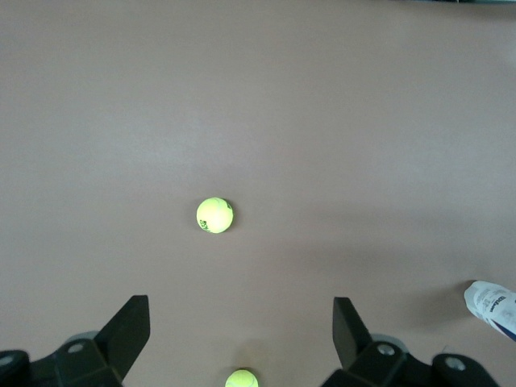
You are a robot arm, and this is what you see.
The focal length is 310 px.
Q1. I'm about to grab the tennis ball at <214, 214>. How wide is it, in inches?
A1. 2.8

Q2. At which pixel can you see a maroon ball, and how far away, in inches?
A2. no maroon ball visible

